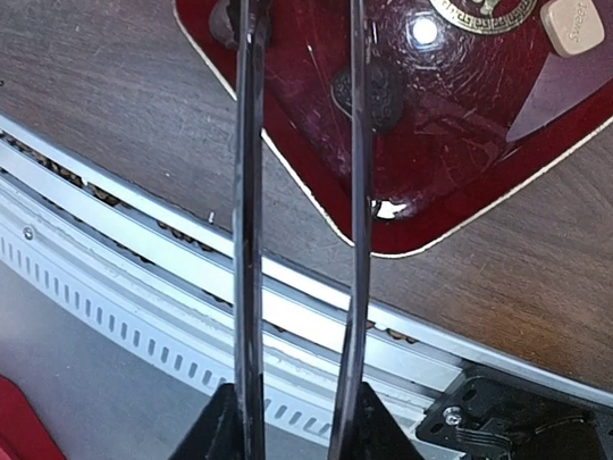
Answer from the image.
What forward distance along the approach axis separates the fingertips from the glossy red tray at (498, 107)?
8.9cm
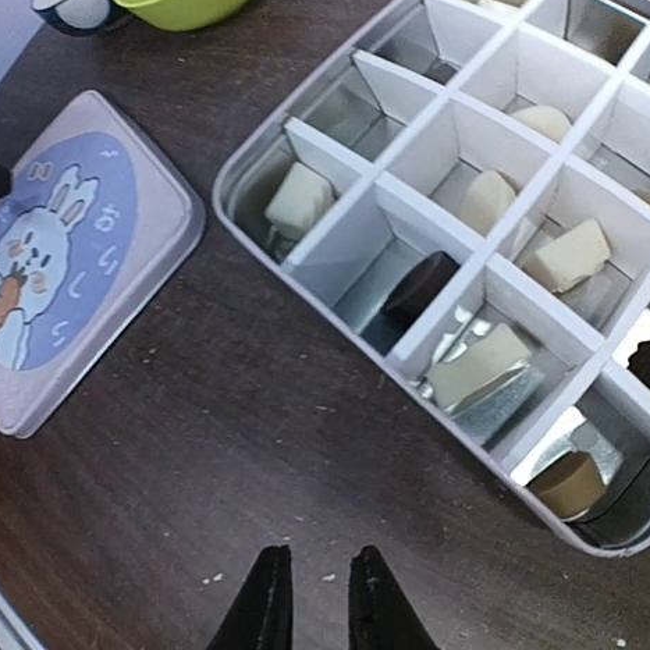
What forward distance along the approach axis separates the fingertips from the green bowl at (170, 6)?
22.6cm
